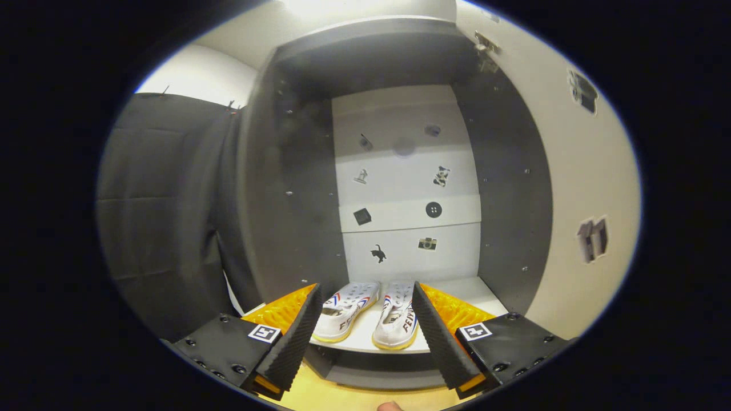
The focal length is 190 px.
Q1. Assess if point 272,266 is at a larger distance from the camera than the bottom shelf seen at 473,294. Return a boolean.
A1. false

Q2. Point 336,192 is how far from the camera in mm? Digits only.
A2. 428

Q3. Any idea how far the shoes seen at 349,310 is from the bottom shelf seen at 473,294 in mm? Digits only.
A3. 249

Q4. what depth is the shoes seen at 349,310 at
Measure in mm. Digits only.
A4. 246

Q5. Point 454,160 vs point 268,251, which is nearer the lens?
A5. point 268,251

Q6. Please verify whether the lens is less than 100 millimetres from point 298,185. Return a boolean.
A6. false

